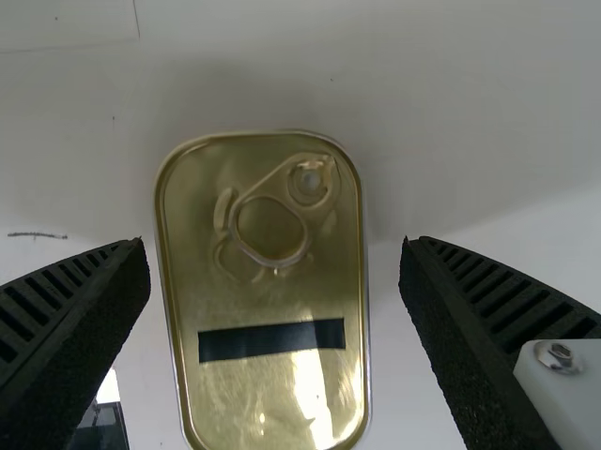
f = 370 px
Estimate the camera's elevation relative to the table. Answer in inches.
5.8 inches.
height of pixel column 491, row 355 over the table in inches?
3.4 inches.
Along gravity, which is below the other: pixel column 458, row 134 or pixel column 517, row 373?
Pixel column 458, row 134.
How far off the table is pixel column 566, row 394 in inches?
3.9 inches.
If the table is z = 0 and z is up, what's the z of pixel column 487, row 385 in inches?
3.6 inches.
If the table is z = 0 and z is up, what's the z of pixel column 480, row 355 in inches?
3.4 inches.
